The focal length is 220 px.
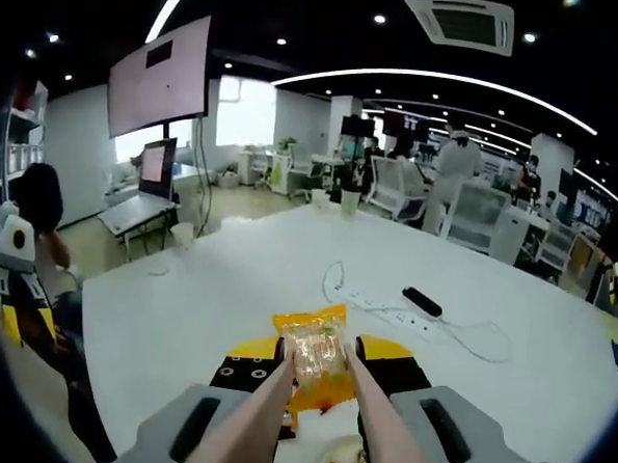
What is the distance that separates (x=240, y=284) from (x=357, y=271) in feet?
1.018

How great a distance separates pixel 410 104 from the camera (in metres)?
4.965

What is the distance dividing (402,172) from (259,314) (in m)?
1.812

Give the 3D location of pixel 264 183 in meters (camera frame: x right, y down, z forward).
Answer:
(-0.936, -1.006, 4.452)

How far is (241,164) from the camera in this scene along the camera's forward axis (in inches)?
175.38

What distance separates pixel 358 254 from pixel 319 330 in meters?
0.561

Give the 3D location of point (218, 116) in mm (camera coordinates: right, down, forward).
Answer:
(-2019, -2527, 4087)

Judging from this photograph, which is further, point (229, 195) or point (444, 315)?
point (229, 195)

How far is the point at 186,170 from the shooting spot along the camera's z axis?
6.836 feet

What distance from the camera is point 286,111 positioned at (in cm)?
518.8

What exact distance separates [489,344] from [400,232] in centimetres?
60.6

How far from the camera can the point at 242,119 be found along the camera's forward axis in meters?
4.510

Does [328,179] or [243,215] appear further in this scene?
[328,179]

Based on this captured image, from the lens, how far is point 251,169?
4406 millimetres

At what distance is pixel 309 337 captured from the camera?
0.401 feet

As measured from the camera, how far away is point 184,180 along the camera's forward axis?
5.936 feet

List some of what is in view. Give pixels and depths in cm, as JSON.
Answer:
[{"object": "yellow snack packet", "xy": [315, 360], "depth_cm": 11.1}]

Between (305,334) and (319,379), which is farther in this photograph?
(305,334)
